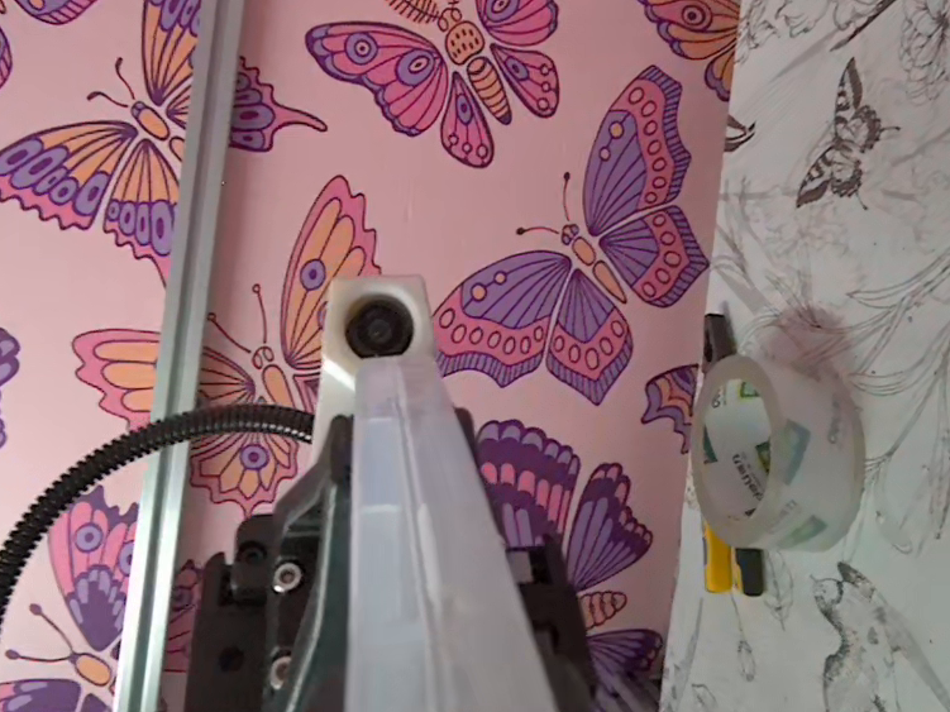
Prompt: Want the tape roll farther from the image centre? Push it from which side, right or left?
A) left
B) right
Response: A)

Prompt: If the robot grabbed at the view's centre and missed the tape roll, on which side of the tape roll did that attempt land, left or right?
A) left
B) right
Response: A)

